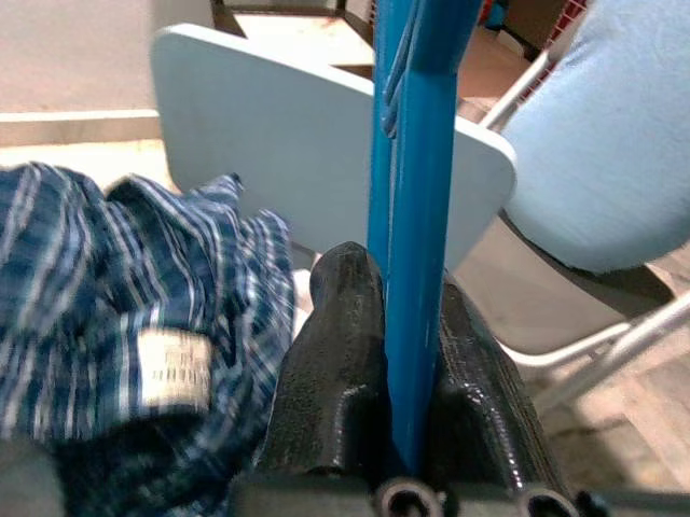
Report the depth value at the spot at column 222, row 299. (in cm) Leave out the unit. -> 22.9
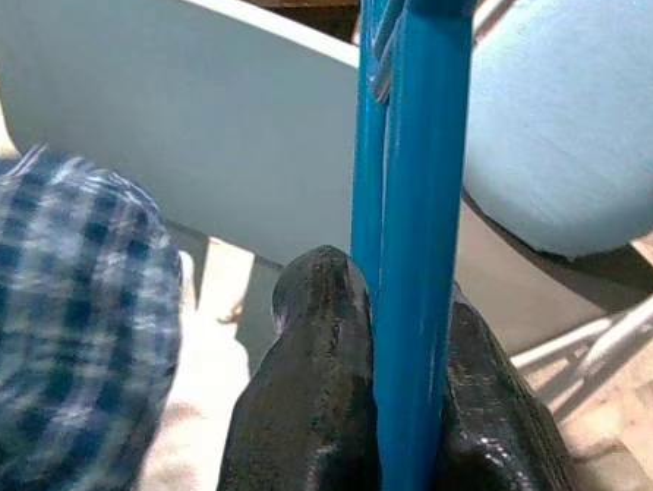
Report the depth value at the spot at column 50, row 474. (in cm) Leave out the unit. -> 18.9
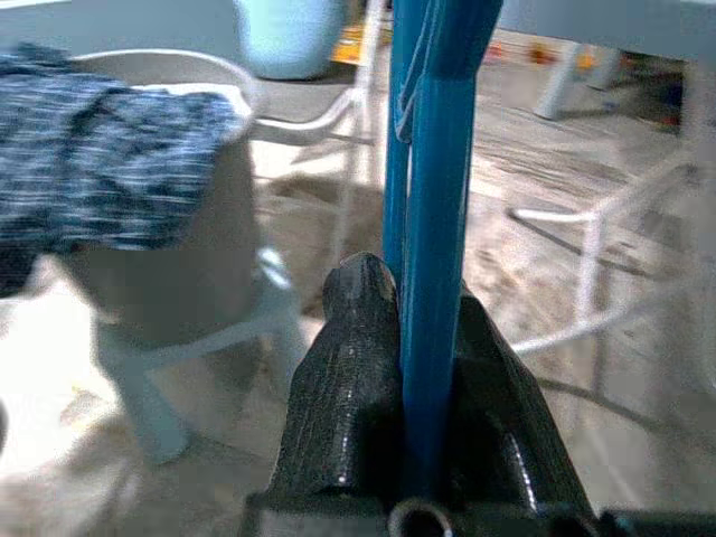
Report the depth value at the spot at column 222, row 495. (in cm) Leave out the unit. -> 77.2
